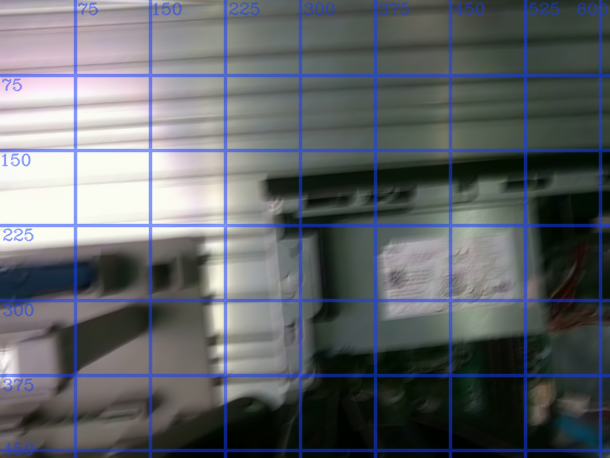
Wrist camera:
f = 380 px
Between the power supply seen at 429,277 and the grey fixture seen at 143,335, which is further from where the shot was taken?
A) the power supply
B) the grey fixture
B
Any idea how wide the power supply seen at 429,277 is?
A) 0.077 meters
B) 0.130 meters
A
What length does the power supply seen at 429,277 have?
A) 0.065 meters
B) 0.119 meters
B
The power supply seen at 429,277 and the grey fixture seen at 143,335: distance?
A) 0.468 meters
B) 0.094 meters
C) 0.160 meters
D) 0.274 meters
D
